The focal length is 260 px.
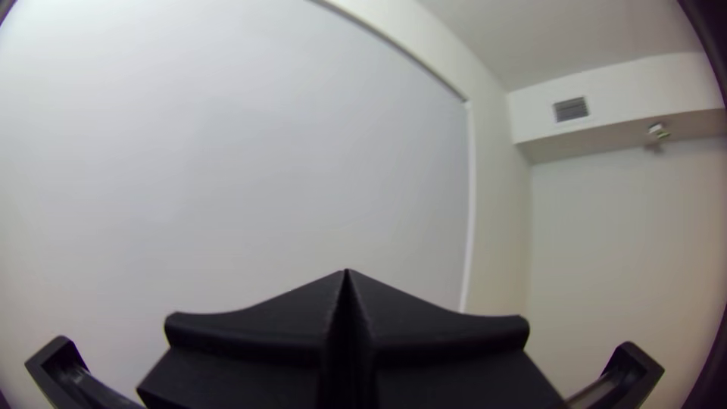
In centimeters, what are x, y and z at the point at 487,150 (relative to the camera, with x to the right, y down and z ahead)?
(63.2, -26.3, 102.1)

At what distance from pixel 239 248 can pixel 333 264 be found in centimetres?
21.0

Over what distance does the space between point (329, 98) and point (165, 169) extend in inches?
15.48

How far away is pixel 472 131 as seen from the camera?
952mm

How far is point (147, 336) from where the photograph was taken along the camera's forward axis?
33.4 centimetres

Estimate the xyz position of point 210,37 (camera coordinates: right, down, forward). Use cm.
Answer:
(-29.2, -37.4, 42.1)

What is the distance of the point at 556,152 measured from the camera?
1275 millimetres

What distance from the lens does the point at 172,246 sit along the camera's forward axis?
0.385 m

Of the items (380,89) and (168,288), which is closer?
(168,288)

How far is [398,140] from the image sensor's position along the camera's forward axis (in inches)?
27.49

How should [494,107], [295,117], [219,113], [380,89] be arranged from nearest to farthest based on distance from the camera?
1. [219,113]
2. [295,117]
3. [380,89]
4. [494,107]

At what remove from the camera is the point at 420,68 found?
795mm

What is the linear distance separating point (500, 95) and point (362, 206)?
126.5 centimetres

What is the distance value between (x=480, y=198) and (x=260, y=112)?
868 mm

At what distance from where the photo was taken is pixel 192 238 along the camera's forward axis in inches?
16.10

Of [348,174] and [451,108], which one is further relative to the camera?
[451,108]

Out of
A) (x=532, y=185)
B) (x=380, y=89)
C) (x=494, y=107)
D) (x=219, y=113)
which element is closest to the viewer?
(x=219, y=113)

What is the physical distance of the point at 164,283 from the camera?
37.1cm

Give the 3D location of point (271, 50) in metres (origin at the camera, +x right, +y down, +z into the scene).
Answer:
(-0.168, -0.362, 0.498)

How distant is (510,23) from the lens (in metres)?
0.871

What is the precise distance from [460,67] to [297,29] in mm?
789

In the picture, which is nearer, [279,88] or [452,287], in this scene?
[279,88]

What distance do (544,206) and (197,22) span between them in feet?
6.487
